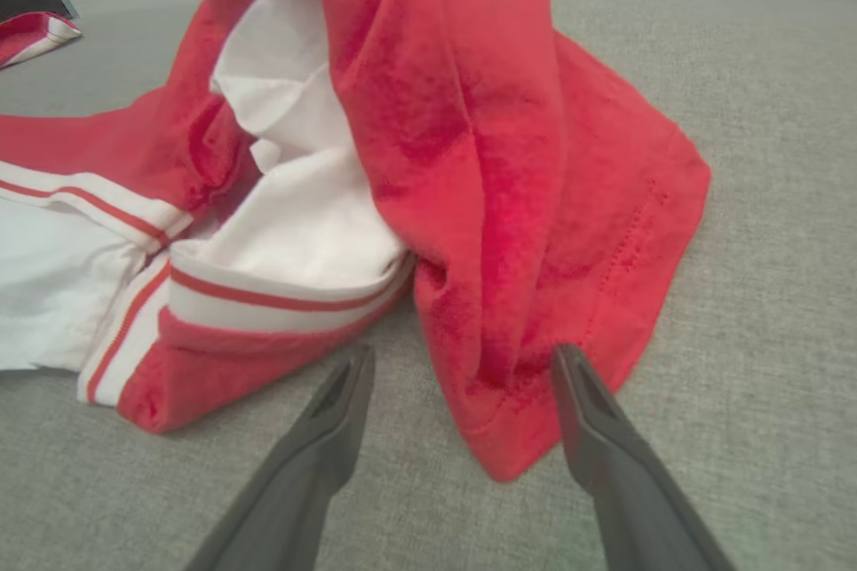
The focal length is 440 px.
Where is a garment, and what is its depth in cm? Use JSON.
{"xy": [448, 142], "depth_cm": 9.8}
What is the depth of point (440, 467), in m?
0.108
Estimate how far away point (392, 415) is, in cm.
11.7
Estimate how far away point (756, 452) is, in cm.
10.1
